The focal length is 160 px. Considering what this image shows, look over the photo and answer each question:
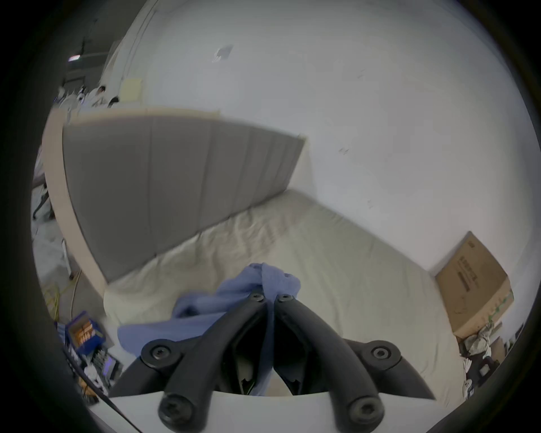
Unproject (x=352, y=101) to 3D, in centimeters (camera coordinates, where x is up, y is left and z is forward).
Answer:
(75.2, -52.9, 77.3)

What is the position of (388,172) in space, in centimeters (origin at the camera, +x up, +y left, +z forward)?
(28.6, -76.2, 83.2)

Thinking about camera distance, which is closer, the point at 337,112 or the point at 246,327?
the point at 246,327

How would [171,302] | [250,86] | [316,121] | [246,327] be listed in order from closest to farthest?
[246,327] < [171,302] < [316,121] < [250,86]

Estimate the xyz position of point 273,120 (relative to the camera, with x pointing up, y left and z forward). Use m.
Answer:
(0.730, -0.023, 1.066)

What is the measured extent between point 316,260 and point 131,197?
23.87 inches

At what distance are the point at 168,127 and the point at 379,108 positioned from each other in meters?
1.131

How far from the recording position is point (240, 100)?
1113 millimetres

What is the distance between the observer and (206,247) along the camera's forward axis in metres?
0.469

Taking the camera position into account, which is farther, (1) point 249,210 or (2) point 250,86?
(2) point 250,86

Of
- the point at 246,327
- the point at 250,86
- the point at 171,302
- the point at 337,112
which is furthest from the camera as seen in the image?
the point at 250,86

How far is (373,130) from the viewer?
783mm

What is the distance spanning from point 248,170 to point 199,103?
143.3cm

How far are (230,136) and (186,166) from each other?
0.504 feet

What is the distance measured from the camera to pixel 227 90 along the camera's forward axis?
3.686 ft

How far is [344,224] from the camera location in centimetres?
96.9

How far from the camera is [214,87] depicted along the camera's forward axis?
1.164 meters

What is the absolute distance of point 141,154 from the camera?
0.714 feet

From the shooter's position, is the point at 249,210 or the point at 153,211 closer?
the point at 153,211

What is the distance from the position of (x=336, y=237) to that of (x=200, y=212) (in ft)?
2.158

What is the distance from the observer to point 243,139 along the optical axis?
1.502 feet

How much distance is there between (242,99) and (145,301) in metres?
1.455

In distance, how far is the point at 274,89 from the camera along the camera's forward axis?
3.158ft
